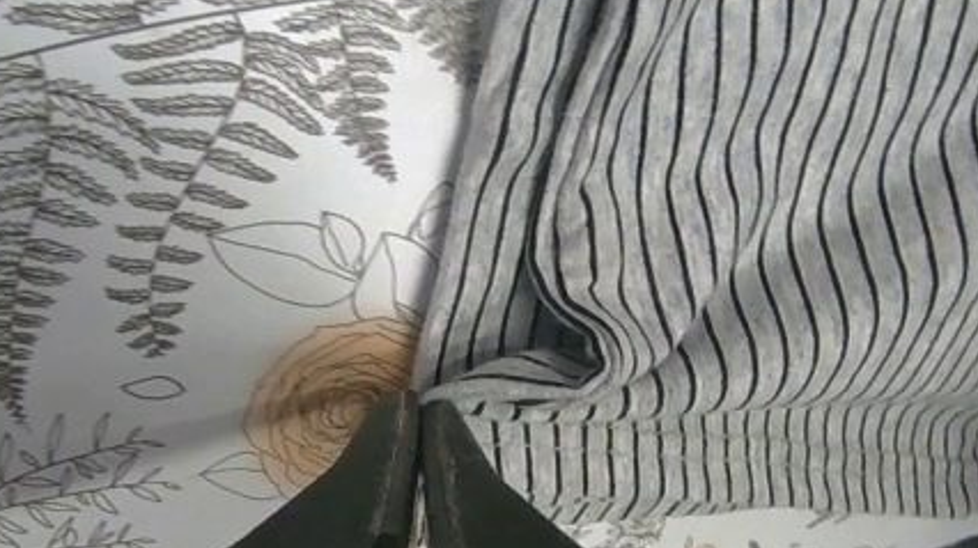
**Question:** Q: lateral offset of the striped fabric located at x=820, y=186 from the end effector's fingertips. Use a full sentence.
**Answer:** The horizontal offset in the image from the tool tip to the striped fabric located at x=820, y=186 is 7 centimeters right.

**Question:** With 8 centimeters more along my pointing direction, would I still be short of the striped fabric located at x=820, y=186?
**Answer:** no

